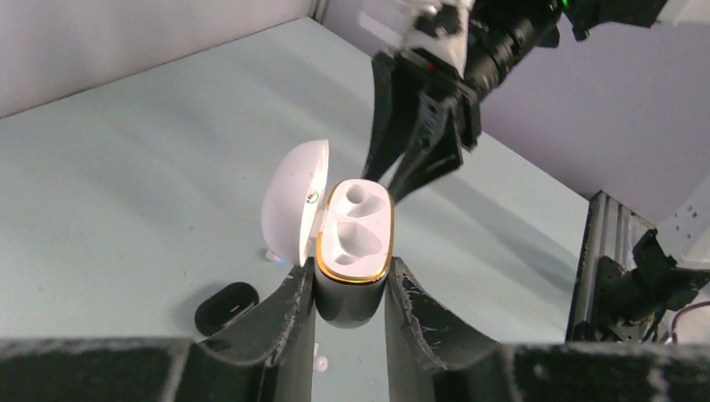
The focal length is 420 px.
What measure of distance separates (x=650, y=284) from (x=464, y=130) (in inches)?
16.25

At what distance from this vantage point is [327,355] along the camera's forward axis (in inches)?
16.65

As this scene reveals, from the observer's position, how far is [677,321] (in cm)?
66.0

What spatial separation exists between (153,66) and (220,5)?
15.4cm

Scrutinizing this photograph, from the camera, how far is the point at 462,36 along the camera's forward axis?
0.873 feet

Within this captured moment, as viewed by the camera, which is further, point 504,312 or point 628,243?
point 628,243

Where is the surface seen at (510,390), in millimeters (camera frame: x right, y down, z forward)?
(14, 17, 36)

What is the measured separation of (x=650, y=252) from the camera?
21.64 inches

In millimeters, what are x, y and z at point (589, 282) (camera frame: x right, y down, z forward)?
(369, 128, 644)

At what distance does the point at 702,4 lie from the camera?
0.976 ft

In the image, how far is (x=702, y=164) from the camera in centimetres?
74.6

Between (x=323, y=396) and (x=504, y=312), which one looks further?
(x=504, y=312)

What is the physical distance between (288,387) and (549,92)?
2.875 feet

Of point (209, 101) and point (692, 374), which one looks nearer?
point (692, 374)

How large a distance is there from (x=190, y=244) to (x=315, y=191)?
1.196 ft

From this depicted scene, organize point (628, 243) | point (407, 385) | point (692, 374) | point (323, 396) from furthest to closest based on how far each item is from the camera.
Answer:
point (628, 243)
point (323, 396)
point (407, 385)
point (692, 374)

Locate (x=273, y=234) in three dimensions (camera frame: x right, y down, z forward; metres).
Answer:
(-0.024, 0.010, 0.125)

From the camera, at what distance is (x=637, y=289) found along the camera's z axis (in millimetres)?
571

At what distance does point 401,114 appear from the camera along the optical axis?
0.33m

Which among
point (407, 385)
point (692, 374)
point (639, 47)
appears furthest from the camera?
point (639, 47)

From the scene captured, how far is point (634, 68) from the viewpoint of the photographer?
0.73 meters

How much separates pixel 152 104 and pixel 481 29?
0.46 metres

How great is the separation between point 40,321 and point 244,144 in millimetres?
318
